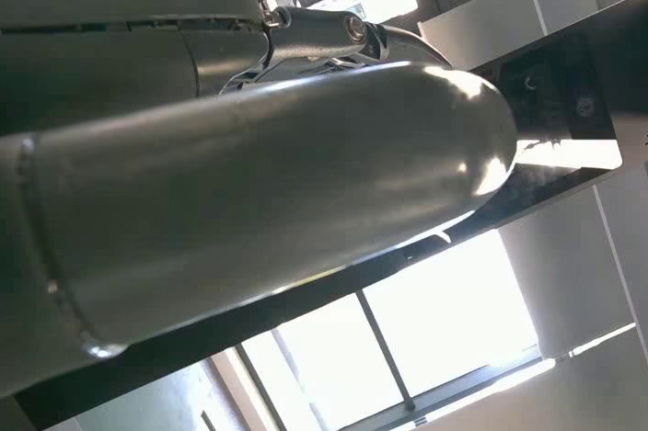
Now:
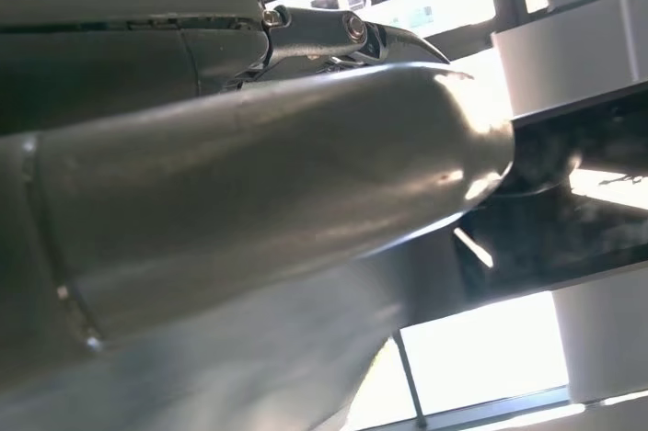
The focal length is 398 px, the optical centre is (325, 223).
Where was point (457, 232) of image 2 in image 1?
hidden
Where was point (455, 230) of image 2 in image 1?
hidden
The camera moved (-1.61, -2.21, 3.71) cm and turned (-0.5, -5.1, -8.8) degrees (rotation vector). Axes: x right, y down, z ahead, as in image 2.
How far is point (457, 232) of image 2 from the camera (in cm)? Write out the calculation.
Same point in image 1: hidden, so can't triangulate
Depth ≈ 33.6 cm
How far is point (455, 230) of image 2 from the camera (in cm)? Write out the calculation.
Same point in image 1: hidden, so can't triangulate
Depth ≈ 33.6 cm
